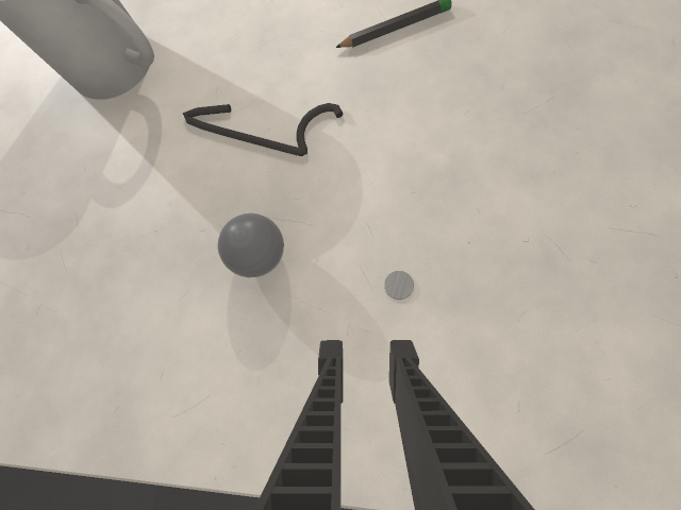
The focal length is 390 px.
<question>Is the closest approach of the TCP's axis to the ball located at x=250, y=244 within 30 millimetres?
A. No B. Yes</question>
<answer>A.</answer>
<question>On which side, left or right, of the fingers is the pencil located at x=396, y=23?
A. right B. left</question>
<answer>A.</answer>
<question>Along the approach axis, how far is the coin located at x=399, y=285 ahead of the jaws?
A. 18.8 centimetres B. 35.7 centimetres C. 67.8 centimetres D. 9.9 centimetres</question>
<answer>D.</answer>
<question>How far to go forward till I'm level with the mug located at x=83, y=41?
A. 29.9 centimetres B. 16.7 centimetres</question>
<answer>B.</answer>
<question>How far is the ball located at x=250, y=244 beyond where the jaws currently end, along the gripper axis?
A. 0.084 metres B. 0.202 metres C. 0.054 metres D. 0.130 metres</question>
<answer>A.</answer>
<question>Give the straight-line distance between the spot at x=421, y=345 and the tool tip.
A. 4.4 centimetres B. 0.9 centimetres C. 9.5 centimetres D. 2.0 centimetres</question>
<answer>C.</answer>
